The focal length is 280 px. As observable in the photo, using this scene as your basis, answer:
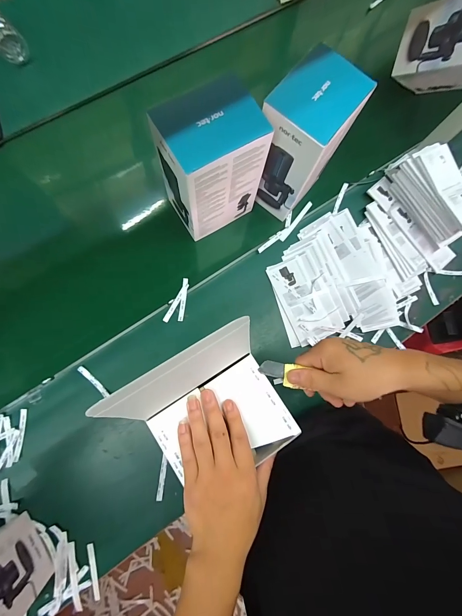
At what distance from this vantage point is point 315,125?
40.7 cm

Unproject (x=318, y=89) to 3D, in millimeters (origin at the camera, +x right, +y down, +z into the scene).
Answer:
(131, -327, 412)

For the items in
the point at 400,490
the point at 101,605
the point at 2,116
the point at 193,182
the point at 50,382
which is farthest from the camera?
the point at 101,605

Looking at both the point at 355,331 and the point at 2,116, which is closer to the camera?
the point at 355,331

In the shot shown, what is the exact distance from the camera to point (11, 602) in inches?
15.30

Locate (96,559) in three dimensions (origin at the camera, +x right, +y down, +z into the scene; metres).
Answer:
(-0.238, 0.446, 0.489)

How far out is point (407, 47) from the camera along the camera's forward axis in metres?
0.59

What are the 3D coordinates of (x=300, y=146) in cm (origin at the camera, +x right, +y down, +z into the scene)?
(10.8, -24.8, 42.5)

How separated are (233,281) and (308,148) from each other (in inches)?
10.83

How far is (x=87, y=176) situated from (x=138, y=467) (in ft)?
4.36

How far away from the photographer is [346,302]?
0.57 m

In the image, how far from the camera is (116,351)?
55.4cm

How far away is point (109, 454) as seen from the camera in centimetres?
52.7

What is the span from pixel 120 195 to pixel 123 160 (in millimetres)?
185

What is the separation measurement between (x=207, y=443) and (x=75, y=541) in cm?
41.1

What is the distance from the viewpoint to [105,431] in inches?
20.71

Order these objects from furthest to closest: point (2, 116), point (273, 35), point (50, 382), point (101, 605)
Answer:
point (101, 605) → point (273, 35) → point (2, 116) → point (50, 382)

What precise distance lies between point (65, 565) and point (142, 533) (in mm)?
130

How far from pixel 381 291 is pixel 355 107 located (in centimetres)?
32.6

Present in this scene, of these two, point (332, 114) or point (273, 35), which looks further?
point (273, 35)

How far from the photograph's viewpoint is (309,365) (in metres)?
0.33

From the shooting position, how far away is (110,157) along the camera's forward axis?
4.333ft
